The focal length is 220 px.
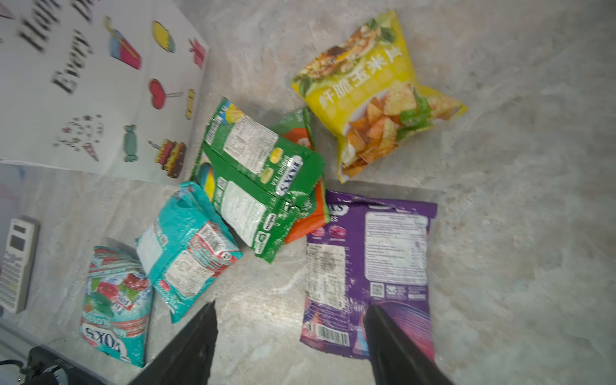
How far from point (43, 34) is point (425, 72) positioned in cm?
33.1

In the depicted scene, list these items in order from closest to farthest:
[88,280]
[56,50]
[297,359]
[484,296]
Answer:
1. [56,50]
2. [484,296]
3. [297,359]
4. [88,280]

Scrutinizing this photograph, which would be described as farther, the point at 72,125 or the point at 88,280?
the point at 88,280

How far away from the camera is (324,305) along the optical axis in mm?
230

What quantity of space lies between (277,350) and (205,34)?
44.0 centimetres

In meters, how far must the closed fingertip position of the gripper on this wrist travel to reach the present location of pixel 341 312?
0.150

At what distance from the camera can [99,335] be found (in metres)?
0.339

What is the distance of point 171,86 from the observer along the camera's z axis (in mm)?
266

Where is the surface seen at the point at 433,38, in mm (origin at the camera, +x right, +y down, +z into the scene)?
(156, -157, 235)

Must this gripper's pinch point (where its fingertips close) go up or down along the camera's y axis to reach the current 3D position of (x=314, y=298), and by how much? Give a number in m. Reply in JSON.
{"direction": "down", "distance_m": 0.059}

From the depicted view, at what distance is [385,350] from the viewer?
0.077m

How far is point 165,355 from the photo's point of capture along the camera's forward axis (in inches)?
2.38

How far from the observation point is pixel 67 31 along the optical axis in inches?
6.36

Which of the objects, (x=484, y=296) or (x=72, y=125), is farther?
(x=484, y=296)

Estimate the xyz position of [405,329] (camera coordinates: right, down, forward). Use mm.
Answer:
(105, 118, 198)

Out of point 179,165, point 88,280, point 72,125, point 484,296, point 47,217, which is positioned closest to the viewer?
point 72,125

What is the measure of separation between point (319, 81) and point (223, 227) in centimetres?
19.8

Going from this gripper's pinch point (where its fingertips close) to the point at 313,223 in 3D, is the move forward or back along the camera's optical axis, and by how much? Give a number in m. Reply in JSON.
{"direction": "forward", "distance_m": 0.141}

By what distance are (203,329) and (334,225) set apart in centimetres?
17.4

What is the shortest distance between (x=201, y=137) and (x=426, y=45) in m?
0.310

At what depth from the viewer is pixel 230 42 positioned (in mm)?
324

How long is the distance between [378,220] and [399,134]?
0.082m

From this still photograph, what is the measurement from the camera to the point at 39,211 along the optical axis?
1.493 feet

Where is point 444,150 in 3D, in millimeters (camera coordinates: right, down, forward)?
(159, -41, 224)

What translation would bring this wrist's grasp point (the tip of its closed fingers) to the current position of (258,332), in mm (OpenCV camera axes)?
(-41, 116, 181)

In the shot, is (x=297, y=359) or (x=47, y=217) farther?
(x=47, y=217)

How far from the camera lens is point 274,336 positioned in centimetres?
26.8
